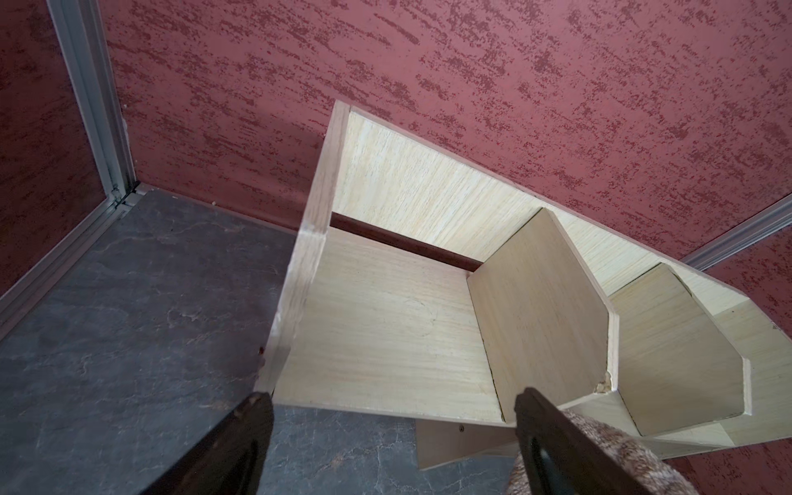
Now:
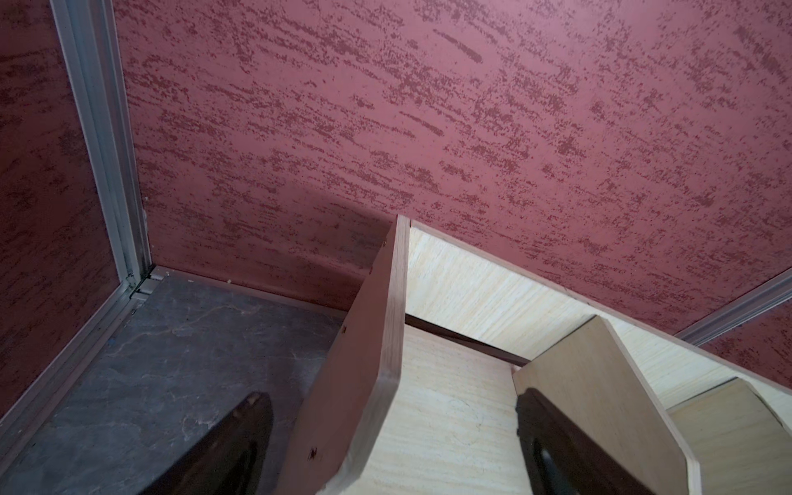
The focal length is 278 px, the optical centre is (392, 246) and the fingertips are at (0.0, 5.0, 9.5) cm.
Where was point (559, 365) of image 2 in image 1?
[507, 260]
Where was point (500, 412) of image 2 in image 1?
[454, 310]
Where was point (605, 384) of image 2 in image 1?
[546, 267]
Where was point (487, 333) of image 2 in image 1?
[441, 236]
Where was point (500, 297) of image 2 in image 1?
[451, 193]
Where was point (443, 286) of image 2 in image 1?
[392, 185]
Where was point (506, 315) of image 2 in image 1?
[457, 214]
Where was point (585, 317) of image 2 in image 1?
[533, 211]
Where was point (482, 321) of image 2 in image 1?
[435, 223]
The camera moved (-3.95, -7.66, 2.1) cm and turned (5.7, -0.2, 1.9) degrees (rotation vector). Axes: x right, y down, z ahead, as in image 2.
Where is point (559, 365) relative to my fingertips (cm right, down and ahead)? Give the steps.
In image 1: (507, 260)
Lens distortion: small
Corrected for the turn = (507, 260) rotated by (-5.7, 0.2, -1.9) degrees = (510, 284)
Shift in y = 284 − 365 = -81 px
Pixels from centre = 284 − 246 = 38 px
Depth = (focal length × move down − pixels from centre × move ahead) ÷ shift = (278 × (-7.66) − 38 × 2.1) ÷ (-81) = (-2129.48 − 79.8) ÷ (-81) = -2209.28 ÷ (-81) = 27.3 cm
Right of the camera ≈ 16.4 cm
Down from the camera ≈ 11.0 cm
From the fingertips = (right, down, depth) − fingertips = (16.4, 11.0, 27.3) − (0.0, 5.0, 9.5) = (16.4, 6.0, 17.8) cm
Between the fingers? no
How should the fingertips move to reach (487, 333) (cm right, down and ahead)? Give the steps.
In image 1: (441, 236)
Lens distortion: small, but non-square pixels can throw off triangulation
Depth ≈ 27.3 cm
Right of the camera ≈ 9.3 cm
Down from the camera ≈ 8.0 cm
From the fingertips = (right, down, depth) − fingertips = (9.3, 8.0, 27.3) − (0.0, 5.0, 9.5) = (9.3, 3.0, 17.8) cm
Between the fingers? no
